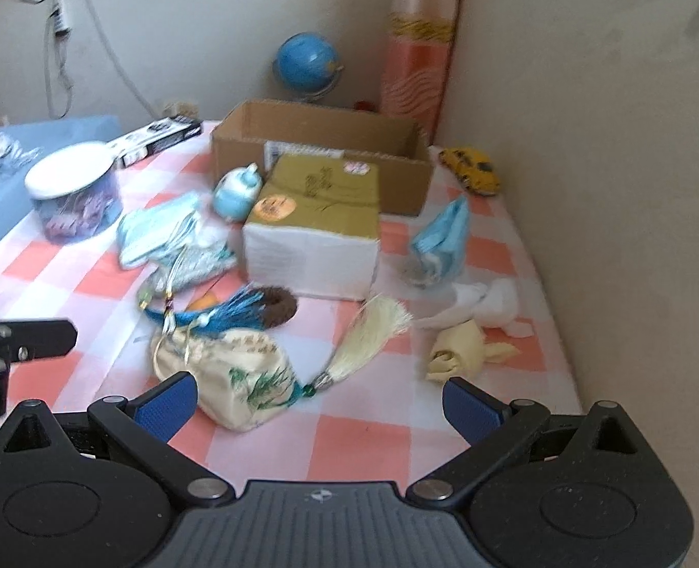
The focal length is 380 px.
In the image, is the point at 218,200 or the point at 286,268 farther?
the point at 218,200

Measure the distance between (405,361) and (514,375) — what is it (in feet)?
0.276

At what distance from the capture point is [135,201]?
37.0cm

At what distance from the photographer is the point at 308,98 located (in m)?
1.156

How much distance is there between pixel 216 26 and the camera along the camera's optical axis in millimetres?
1077

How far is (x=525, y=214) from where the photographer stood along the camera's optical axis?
411 mm

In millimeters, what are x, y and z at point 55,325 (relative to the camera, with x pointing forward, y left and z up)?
(132, 129, -18)

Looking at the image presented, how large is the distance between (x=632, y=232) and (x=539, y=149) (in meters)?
0.199

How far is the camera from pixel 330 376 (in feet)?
0.781

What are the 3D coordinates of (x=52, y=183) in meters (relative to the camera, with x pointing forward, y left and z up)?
(0.265, 0.272, 0.095)

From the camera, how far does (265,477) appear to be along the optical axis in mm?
182

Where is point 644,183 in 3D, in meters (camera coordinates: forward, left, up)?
(0.211, -0.219, 0.073)

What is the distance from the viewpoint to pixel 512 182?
0.456 metres

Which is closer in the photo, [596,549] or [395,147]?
[596,549]

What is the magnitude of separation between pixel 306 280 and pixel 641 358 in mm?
250

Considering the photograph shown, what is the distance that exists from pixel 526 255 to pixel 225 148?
1.091 ft

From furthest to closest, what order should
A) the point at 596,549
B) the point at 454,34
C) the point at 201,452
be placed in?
the point at 454,34
the point at 201,452
the point at 596,549

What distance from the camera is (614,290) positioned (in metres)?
0.242

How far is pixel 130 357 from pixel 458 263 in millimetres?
258

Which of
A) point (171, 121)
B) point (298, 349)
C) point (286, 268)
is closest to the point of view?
point (298, 349)

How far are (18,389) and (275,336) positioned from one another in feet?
0.643

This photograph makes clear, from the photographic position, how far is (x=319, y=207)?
27.7 cm

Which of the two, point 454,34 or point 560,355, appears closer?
point 560,355
